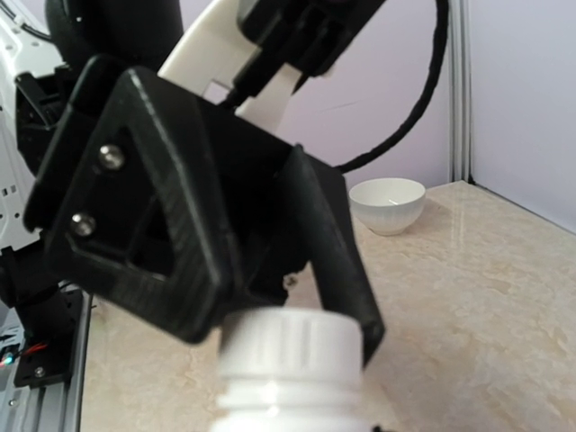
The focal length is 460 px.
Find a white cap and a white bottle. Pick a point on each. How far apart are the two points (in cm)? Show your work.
White cap: pixel (268, 342), depth ≈ 8.1 cm
White bottle: pixel (291, 362), depth ≈ 8.0 cm
Gap in the image plane ≈ 0.5 cm
Depth gap = 8.1 − 8.0 = 0.1 cm
Distance = √(gap in the image plane² + depth gap²) = √(0.5² + 0.1²) = 0.5 cm
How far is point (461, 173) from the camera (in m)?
0.93
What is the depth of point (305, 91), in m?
0.78
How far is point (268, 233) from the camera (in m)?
0.15
